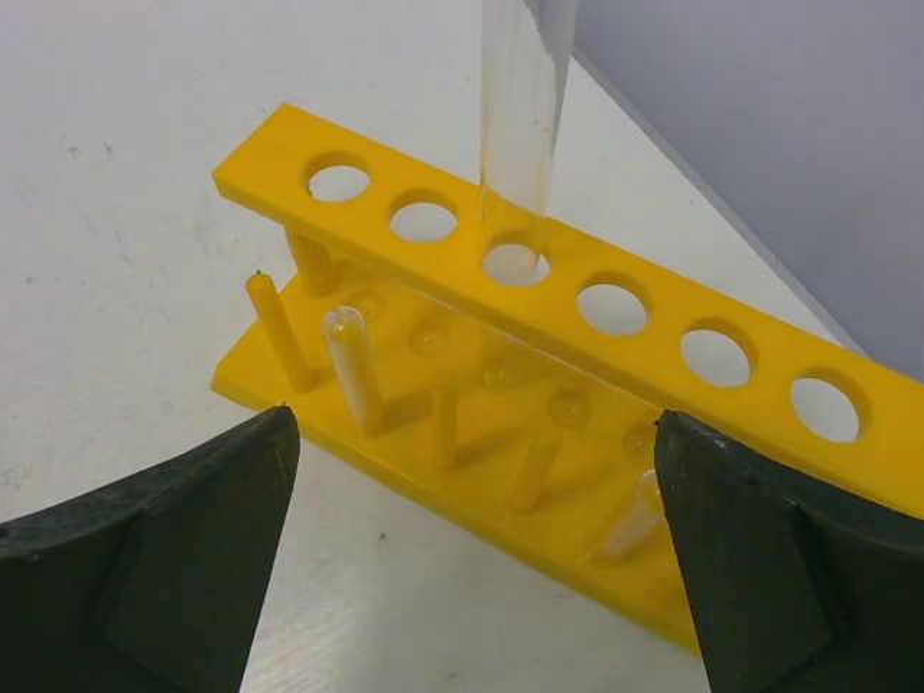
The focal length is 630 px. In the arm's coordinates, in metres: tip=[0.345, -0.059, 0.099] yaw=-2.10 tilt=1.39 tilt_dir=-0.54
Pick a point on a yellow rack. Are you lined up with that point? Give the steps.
Yellow rack: at (667, 329)
Spot straight below the gripper: (464, 518)
Error right in the picture: about 0.055 m
Error up in the picture: about 0.033 m
Picture right, in the arm's axes = (cos(yaw), sin(yaw)) = (cos(-2.10), sin(-2.10)) = (-0.505, -0.863)
Picture up, in the arm's axes = (-sin(yaw), cos(yaw)) = (0.863, -0.505)
Move = error right * picture right + error up * picture up = 0.055 * (-0.505, -0.863) + 0.033 * (0.863, -0.505) = (0.001, -0.064) m
Target = tip + move = (0.345, -0.059) + (0.001, -0.064) = (0.346, -0.123) m
Length of the move = sqrt(0.001^2 + (-0.064)^2) = 0.064 m
Lined up (within 0.02 m)? 0.064 >= 0.02, so no
